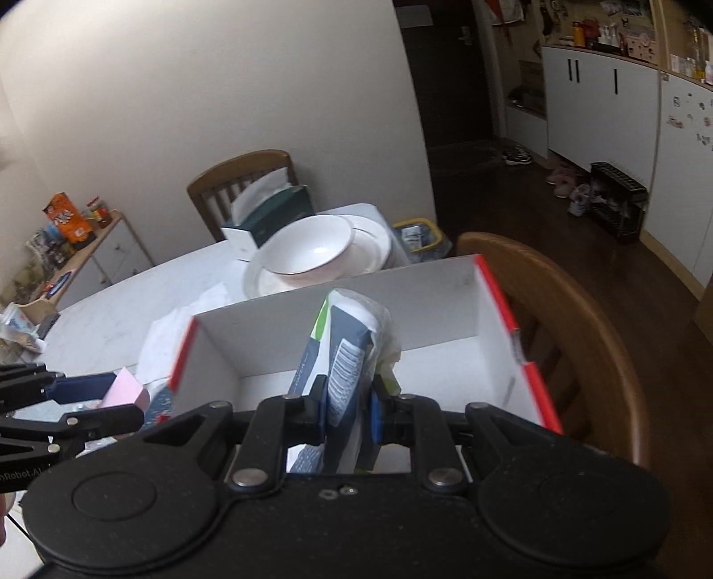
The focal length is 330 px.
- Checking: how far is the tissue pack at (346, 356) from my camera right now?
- around 11.8 centimeters
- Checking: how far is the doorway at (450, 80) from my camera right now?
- around 225.6 centimeters
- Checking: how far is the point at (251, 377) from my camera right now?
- around 37.5 centimeters
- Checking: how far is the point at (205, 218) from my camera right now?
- around 124.0 centimeters
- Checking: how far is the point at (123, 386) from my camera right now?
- around 18.1 centimeters
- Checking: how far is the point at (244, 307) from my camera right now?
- around 30.6 centimeters
